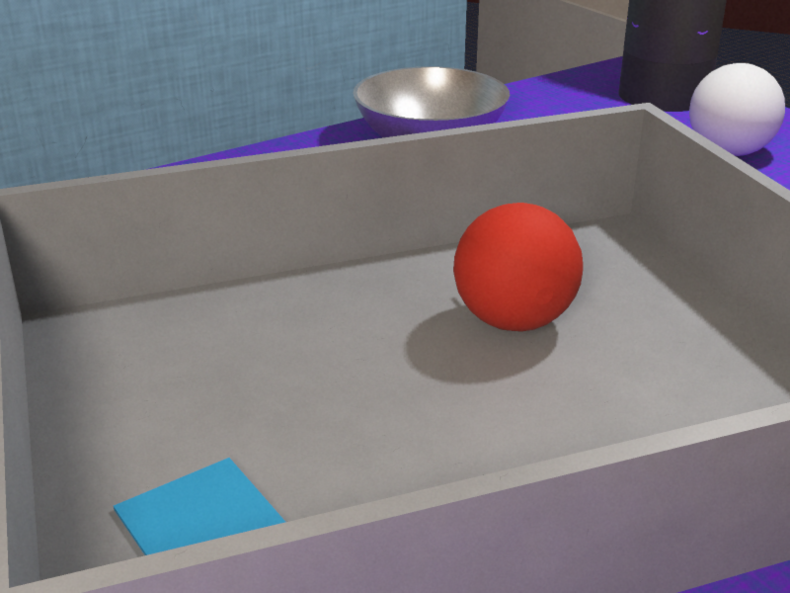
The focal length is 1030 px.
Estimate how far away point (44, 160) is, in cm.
99.1
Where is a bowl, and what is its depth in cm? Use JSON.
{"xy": [429, 100], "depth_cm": 82.0}
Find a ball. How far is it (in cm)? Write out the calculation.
Position in the image: (738, 108)
Edges: (700, 82), (778, 131)
Apparent size = √((778 − 700)² + (131 − 82)²) = 92 px
True size ≈ 6.5 cm
Depth = focal length × true size ÷ apparent size = 1030 × 6.5 ÷ 92 = 72.8 cm
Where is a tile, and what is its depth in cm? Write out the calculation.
Position in the image: (197, 509)
Edges: (123, 521), (257, 489)
Apparent size = √((257 − 123)² + (521 − 489)²) = 138 px
True size ≈ 5.7 cm
Depth = focal length × true size ÷ apparent size = 1030 × 5.7 ÷ 138 = 42.5 cm
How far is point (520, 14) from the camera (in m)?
2.808
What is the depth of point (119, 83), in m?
0.999
